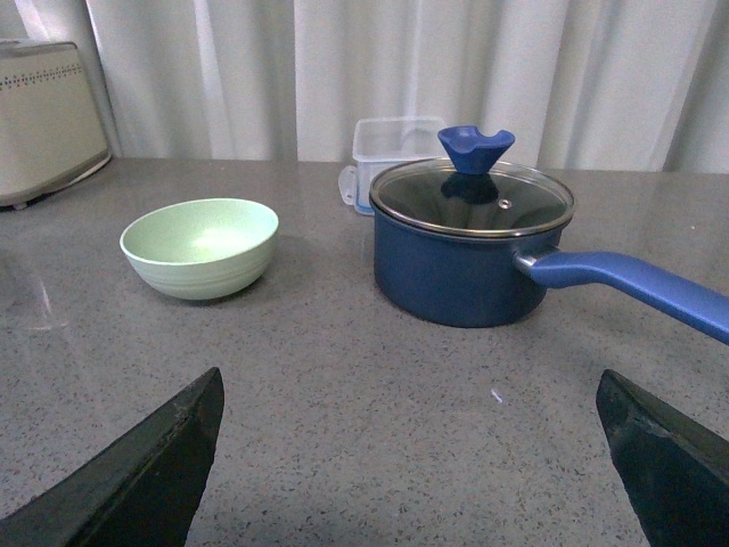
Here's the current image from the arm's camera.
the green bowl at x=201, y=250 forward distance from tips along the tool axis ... 0.322 m
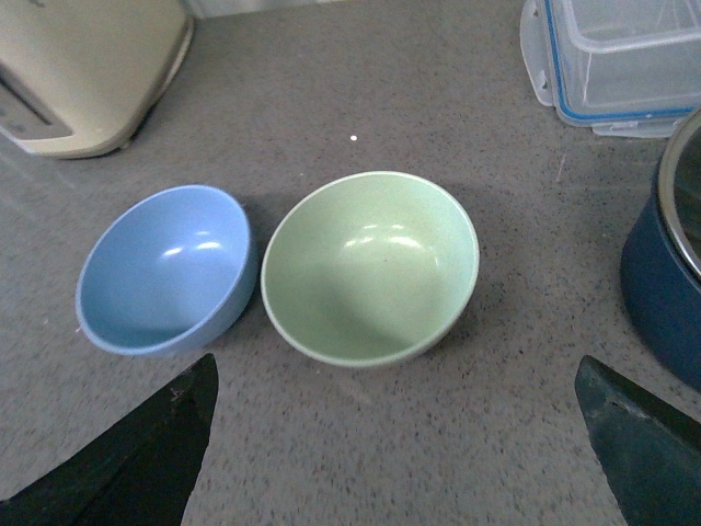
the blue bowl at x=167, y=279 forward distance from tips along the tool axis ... 0.218 m
